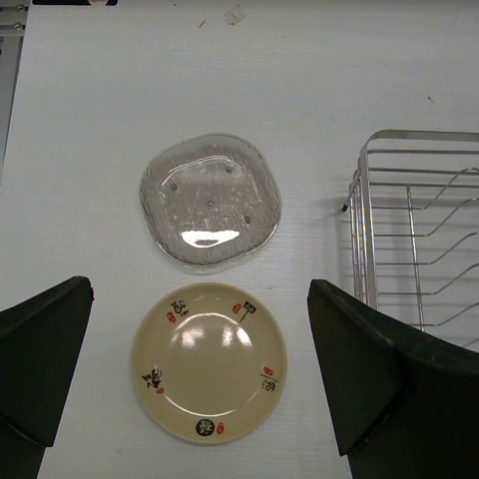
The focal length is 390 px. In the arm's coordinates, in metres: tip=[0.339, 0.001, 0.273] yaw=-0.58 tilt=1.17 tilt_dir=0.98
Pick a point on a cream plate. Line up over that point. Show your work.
Cream plate: pixel (209, 349)
Spot straight below the gripper: (197, 331)
Error right in the image ≈ 0.012 m
Error up in the image ≈ -0.018 m
Image right, in the arm's axes = (cos(yaw), sin(yaw)) = (cos(-0.58), sin(-0.58)) = (0.836, -0.548)
Image up, in the arm's axes = (-sin(yaw), cos(yaw)) = (0.548, 0.836)
Move = error right × image right + error up × image up = 0.012 × (0.836, -0.548) + (-0.018) × (0.548, 0.836) = (0.000, -0.022) m
New position = tip + move = (0.339, 0.001) + (0.000, -0.022) = (0.339, -0.021) m
Distance to move = √(0.000² + (-0.022)²) = 0.022 m
Already lined up (within 0.02 m)? 0.022 ≥ 0.02, so no
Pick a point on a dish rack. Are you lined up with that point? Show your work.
Dish rack: pixel (441, 205)
Spot straight below the gripper: (197, 331)
Error right in the image ≈ 0.272 m
Error up in the image ≈ 0.141 m
Image right, in the arm's axes = (cos(yaw), sin(yaw)) = (cos(-0.58), sin(-0.58)) = (0.836, -0.548)
Image up, in the arm's axes = (-sin(yaw), cos(yaw)) = (0.548, 0.836)
Move = error right × image right + error up × image up = 0.272 × (0.836, -0.548) + 0.141 × (0.548, 0.836) = (0.305, -0.031) m
New position = tip + move = (0.339, 0.001) + (0.305, -0.031) = (0.644, -0.030) m
Distance to move = √(0.305² + (-0.031)²) = 0.307 m
Lined up (within 0.02 m)? 0.307 ≥ 0.02, so no
